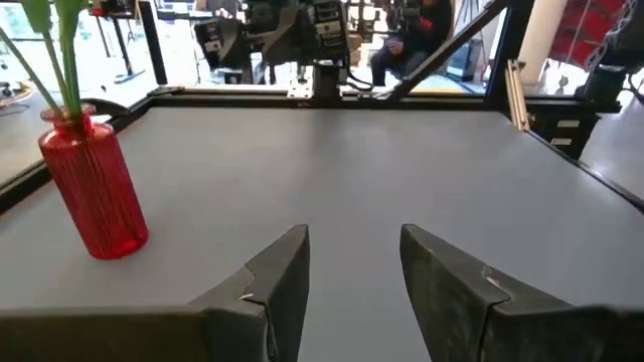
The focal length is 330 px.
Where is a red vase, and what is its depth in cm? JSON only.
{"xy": [78, 145], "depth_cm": 25.0}
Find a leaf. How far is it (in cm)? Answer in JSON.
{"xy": [36, 20], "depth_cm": 21.7}
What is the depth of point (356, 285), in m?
0.278
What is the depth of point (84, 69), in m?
3.854
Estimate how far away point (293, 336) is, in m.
0.080
